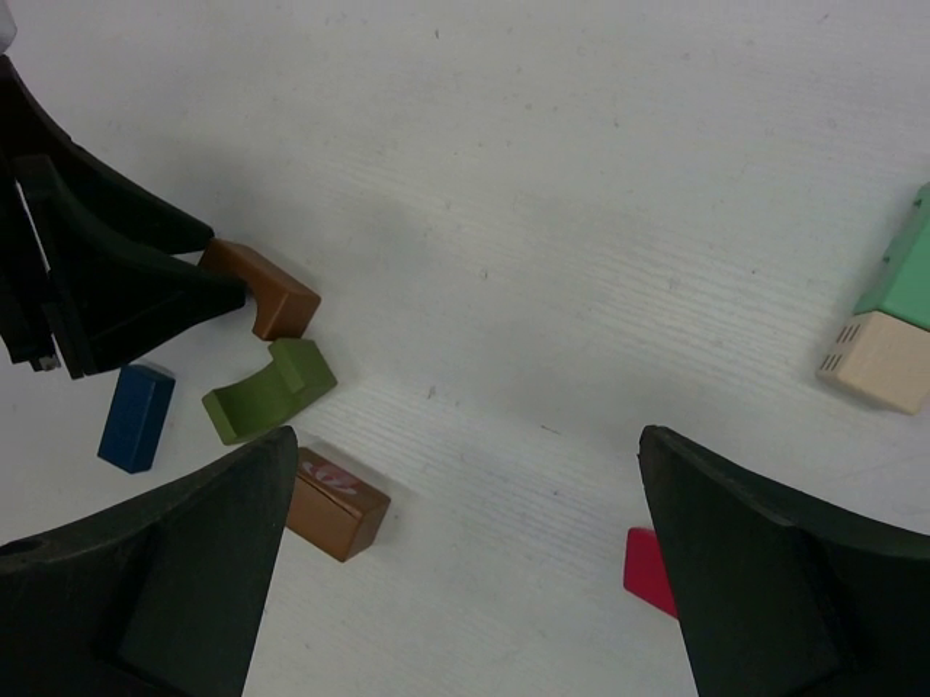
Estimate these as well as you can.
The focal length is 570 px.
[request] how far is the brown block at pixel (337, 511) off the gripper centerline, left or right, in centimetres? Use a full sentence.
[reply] To line the gripper up with the brown block at pixel (337, 511), it needs to move 6.5 cm left.
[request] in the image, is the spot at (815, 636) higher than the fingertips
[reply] No.
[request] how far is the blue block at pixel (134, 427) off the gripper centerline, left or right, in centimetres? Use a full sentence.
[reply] To line the gripper up with the blue block at pixel (134, 427), it needs to move 19.8 cm left.
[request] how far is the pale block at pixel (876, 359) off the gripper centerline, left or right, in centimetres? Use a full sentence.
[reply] To line the gripper up with the pale block at pixel (876, 359), it needs to move 14.8 cm right.
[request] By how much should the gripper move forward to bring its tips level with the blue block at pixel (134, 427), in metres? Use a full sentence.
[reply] Looking down the gripper's axis, the fingertips are behind the blue block at pixel (134, 427) by 0.098 m.
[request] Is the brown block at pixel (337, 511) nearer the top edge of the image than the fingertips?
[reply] No.
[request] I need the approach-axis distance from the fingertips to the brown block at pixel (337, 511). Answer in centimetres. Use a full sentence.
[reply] The forward distance from the fingertips along the approach axis to the brown block at pixel (337, 511) is 3.5 cm.
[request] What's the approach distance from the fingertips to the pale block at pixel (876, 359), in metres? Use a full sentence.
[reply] The forward offset of the pale block at pixel (876, 359) from the gripper's fingertips along the tool axis is 0.051 m.
